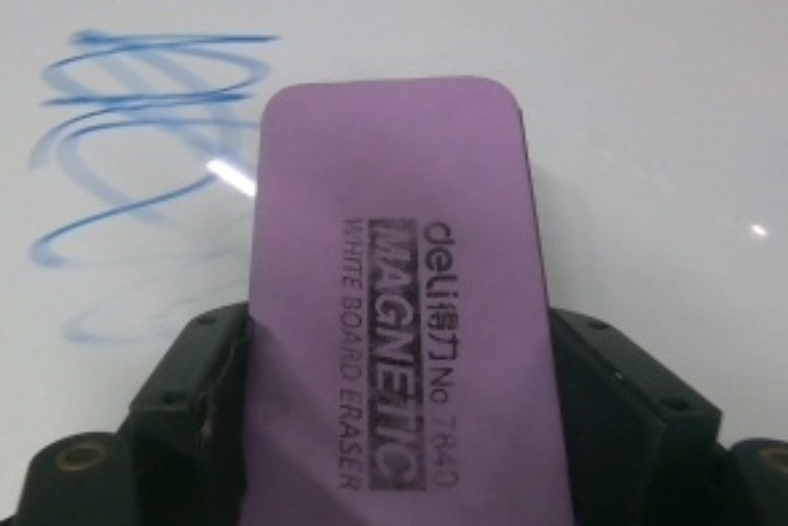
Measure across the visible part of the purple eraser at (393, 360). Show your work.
True span ≈ 4.5 cm
Edges: (250, 360), (550, 360)
Span in the image = 550 - 250 = 300 px
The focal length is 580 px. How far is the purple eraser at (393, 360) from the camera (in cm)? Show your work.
Depth = focal length * true span / span in the image = 580 * 4.5 / 300 = 8.7 cm
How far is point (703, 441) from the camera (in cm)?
6.6
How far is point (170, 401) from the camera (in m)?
0.071
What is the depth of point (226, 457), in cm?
7.9
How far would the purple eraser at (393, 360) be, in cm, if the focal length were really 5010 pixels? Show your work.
Depth = focal length * true span / span in the image = 5010 * 4.5 / 300 = 75.2 cm
